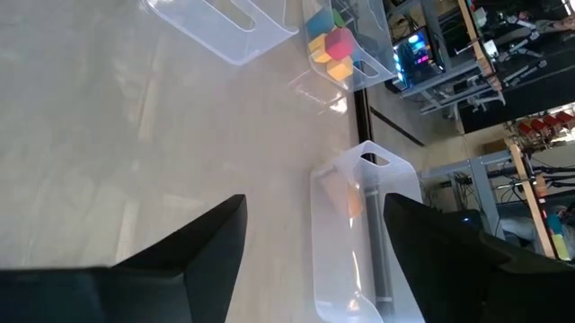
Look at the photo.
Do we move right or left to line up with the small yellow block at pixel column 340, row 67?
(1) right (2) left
(1) right

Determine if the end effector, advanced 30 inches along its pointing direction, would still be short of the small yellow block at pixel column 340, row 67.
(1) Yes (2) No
(2) No

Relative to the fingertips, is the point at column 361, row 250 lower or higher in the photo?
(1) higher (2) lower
(2) lower

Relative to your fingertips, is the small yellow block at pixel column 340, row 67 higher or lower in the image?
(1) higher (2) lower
(1) higher

